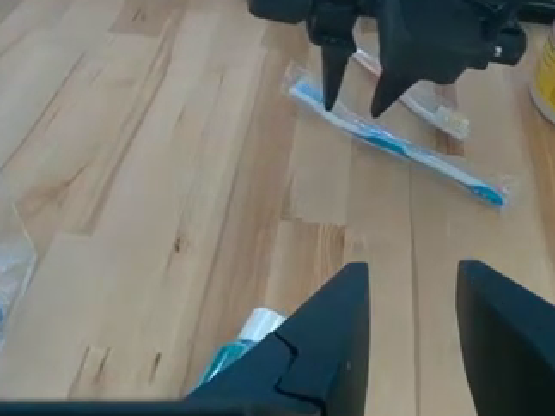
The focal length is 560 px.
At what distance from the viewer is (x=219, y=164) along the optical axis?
1.326 ft

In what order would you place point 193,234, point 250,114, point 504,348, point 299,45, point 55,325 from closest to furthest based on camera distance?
point 504,348
point 55,325
point 193,234
point 250,114
point 299,45

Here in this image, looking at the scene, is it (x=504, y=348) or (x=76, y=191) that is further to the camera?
(x=76, y=191)

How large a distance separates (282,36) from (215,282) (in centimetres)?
26.5

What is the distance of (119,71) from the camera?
0.472 metres

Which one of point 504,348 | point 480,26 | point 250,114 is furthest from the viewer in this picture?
point 250,114

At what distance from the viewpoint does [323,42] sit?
13.09 inches

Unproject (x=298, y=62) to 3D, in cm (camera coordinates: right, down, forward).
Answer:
(1.9, -12.7, 48.5)

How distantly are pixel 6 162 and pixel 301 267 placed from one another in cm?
21.4

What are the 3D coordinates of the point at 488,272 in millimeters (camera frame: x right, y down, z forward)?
(37, 12, 95)

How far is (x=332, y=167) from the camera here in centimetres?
40.2

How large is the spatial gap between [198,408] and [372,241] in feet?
1.082

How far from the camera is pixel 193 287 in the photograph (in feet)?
1.113

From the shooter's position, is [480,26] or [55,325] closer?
[480,26]

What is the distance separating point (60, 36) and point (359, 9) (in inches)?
11.46

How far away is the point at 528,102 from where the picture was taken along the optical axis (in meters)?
0.455

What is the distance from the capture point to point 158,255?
35.4 centimetres

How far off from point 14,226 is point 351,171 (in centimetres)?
21.7

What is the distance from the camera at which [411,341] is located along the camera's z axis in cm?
31.4

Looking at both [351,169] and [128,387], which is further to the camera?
[351,169]

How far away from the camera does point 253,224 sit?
369 mm

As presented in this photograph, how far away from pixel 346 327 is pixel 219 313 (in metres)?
0.260

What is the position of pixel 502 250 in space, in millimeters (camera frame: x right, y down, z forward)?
(150, 28, 355)
